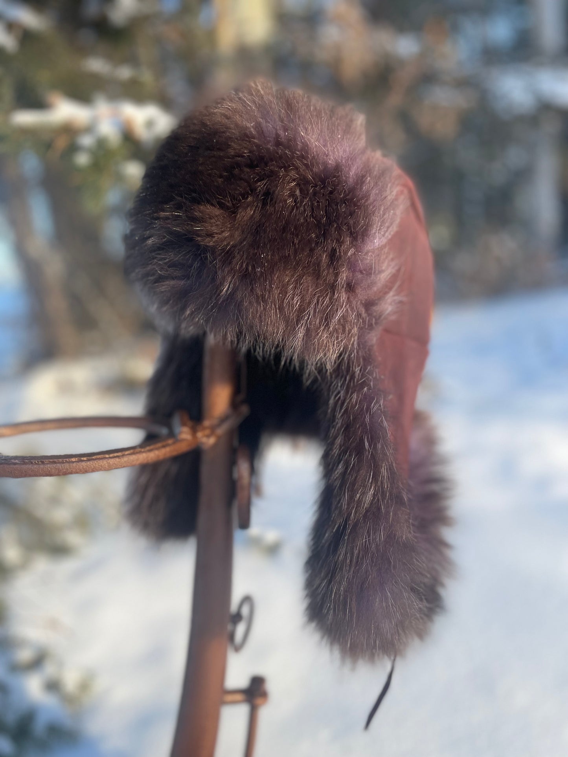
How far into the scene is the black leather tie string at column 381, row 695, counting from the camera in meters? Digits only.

0.506

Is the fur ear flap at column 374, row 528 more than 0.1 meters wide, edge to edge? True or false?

false

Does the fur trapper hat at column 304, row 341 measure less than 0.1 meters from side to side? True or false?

false

